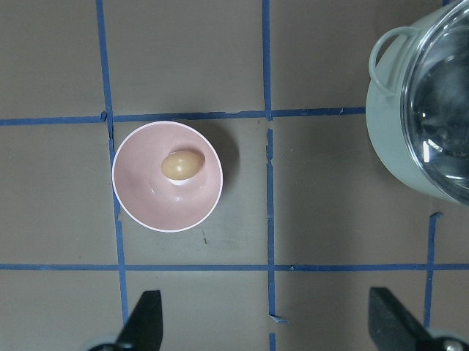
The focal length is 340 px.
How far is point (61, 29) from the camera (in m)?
0.496
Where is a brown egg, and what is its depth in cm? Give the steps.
Location: (181, 164)
Opposite edges: (161, 165), (201, 165)
Span in the image = 201 − 161 = 40 px
Physical span ≈ 5.7 cm
Distance = focal length × physical span ÷ span in the image = 340 × 5.7 ÷ 40 = 48.5 cm
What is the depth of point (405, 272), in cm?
51.6
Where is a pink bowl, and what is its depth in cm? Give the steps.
Location: (163, 206)
Opposite edges: (167, 121), (167, 232)
Span in the image = 232 − 121 = 111 px
Physical span ≈ 14.9 cm
Distance = focal length × physical span ÷ span in the image = 340 × 14.9 ÷ 111 = 45.6 cm
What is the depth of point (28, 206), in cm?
54.3
